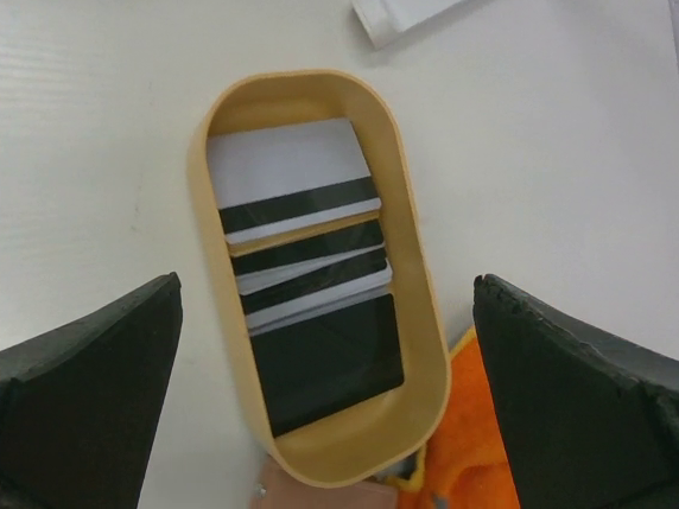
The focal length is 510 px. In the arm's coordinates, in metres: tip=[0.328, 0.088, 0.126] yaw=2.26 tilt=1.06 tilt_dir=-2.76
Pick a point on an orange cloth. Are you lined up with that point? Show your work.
Orange cloth: pixel (468, 476)
Going straight down, the gripper lands at: (233, 280)
Error right in the picture ≈ 0.130 m
Error up in the picture ≈ -0.105 m
Picture right, in the arm's axes = (cos(yaw), sin(yaw)) = (cos(2.26), sin(2.26)) = (-0.636, 0.772)
Picture up, in the arm's axes = (-sin(yaw), cos(yaw)) = (-0.772, -0.636)
Move = error right · picture right + error up · picture up = 0.130 · (-0.636, 0.772) + (-0.105) · (-0.772, -0.636) = (-0.002, 0.167) m
Target = tip + move = (0.328, 0.088) + (-0.002, 0.167) = (0.326, 0.255) m
Length of the move = √((-0.002)² + 0.167²) = 0.167 m
Lined up (within 0.02 m)? 0.167 ≥ 0.02, so no
